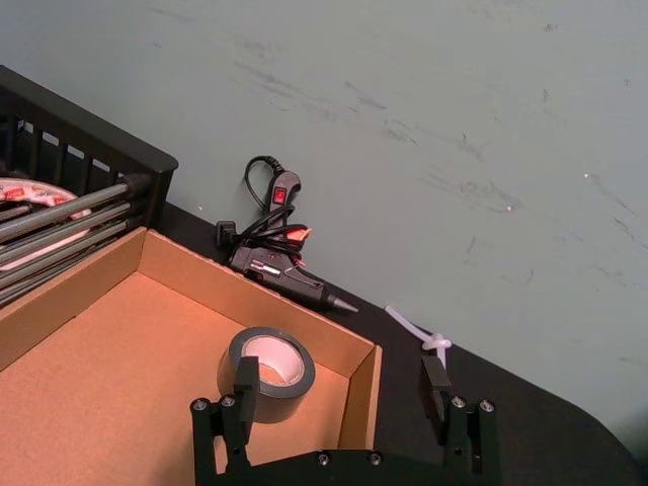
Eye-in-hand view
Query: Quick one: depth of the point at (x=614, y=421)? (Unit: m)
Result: The point at (x=614, y=421) sits about 0.420 meters away.
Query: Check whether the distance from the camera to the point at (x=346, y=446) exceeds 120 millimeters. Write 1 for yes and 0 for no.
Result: 1
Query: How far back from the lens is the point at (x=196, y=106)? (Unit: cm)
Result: The camera is 37.5 centimeters from the point at (x=196, y=106).
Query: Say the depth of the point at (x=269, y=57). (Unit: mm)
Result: I'd say 343 millimeters.
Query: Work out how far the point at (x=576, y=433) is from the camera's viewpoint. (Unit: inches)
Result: I'd estimate 15.0 inches.
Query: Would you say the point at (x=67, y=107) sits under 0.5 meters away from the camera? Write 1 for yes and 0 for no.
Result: 1
